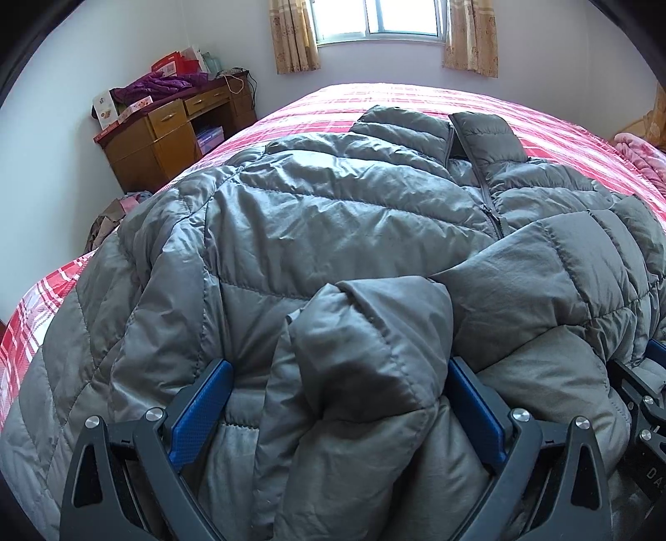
Question: Where in the image do you see the jacket, and how far from the camera (in millimeters)? Not visible? Then just say "N/A".
Answer: [333, 217], 111 millimetres

